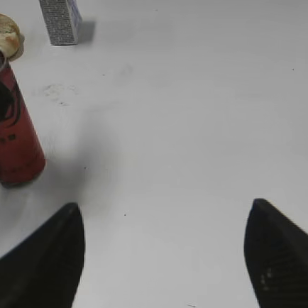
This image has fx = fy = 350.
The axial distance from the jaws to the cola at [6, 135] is 21.8 centimeters.
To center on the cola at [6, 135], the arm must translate left.
